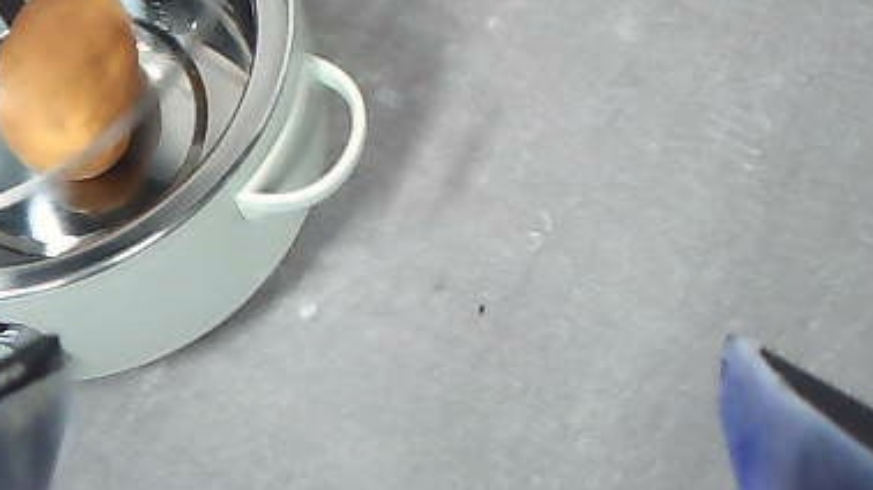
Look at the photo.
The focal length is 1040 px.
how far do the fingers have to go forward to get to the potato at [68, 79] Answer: 0.317 m
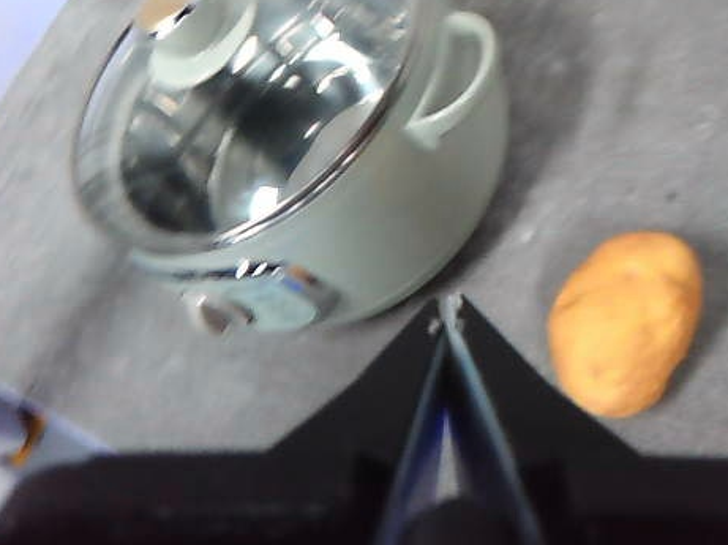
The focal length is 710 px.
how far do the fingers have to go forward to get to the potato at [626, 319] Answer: 0.164 m
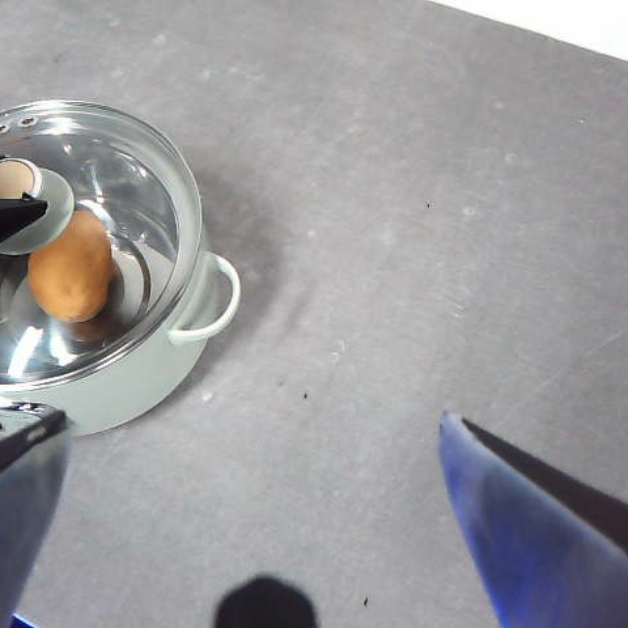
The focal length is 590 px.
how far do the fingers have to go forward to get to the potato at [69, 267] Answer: 0.316 m
